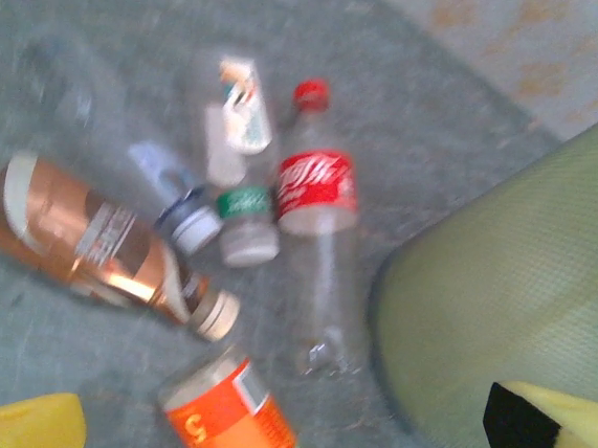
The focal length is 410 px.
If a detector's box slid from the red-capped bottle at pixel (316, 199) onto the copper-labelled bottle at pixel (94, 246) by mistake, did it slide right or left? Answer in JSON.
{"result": "left"}

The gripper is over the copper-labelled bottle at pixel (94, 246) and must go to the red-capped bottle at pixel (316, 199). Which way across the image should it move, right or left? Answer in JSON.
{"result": "right"}

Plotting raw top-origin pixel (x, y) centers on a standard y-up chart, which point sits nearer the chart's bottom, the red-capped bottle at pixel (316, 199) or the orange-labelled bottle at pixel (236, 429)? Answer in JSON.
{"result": "the red-capped bottle"}

